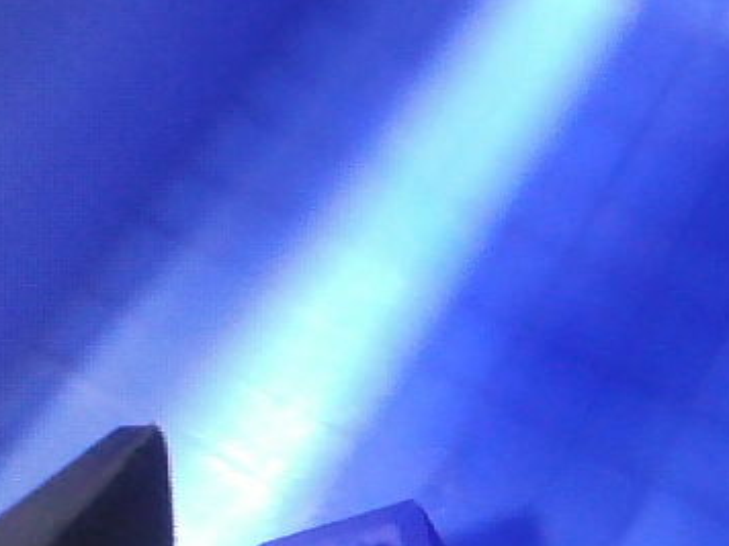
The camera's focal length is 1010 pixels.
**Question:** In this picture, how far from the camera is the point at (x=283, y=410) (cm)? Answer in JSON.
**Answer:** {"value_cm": 35.9}

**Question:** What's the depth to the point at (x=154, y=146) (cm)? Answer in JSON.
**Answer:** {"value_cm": 38.1}

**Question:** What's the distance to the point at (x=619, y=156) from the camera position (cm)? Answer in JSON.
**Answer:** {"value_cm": 37.4}

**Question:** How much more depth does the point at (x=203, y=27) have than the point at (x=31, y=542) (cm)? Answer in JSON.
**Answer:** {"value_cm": 28.0}

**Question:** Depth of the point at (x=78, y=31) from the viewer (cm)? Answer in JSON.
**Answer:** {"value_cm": 33.1}

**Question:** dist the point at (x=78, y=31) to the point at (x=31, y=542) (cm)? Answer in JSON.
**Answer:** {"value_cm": 26.3}

